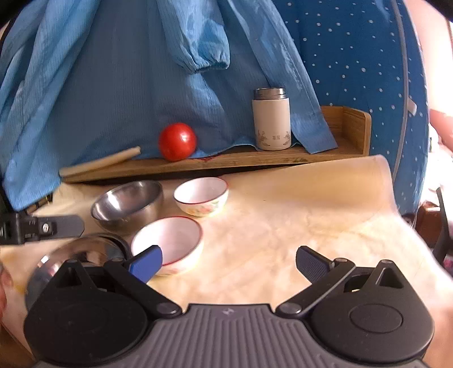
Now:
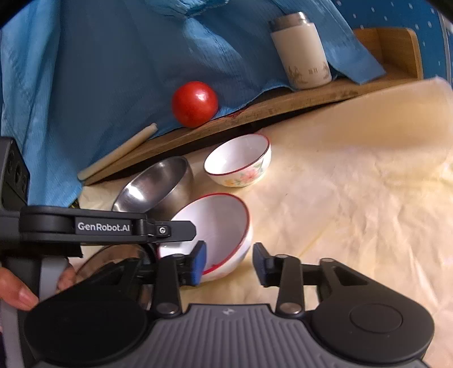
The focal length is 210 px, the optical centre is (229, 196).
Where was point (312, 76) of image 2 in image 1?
[274, 141]
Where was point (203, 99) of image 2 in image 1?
[185, 140]
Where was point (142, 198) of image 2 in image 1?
[118, 207]
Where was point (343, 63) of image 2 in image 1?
[304, 134]
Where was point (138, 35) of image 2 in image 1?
[150, 68]
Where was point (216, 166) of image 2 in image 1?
[183, 196]
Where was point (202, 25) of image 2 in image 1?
[202, 78]
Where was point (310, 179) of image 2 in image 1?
[252, 220]
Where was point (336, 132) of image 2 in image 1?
[282, 189]
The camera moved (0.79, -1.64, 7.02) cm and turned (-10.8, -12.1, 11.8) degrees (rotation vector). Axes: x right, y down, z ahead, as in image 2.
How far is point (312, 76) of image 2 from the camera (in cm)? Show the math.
Match in image 1: (274, 141)
Lens distortion: too large to triangulate
Depth by eye ≈ 23.1 cm
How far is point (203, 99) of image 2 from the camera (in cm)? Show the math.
Match in image 1: (185, 140)
Lens distortion: too large to triangulate
Depth by eye ≈ 27.2 cm
